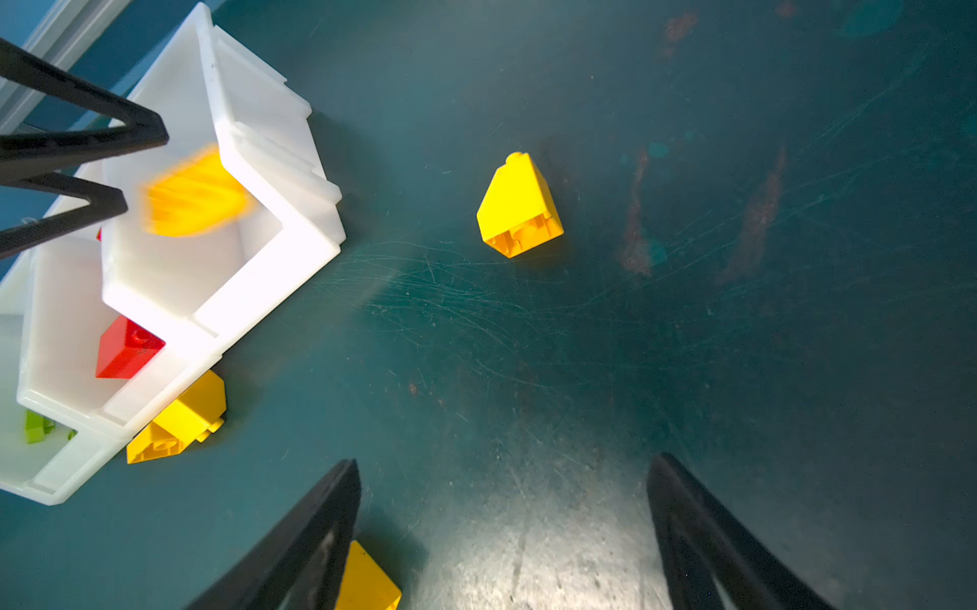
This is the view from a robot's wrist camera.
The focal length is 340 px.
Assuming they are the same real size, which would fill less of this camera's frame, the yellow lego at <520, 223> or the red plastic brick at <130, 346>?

The red plastic brick

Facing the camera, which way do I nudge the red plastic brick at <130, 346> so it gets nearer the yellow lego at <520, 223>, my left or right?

Left

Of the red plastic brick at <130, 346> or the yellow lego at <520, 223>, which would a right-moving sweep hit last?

The yellow lego

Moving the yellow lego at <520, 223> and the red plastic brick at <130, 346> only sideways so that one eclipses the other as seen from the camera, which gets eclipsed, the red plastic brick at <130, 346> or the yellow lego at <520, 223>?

The red plastic brick

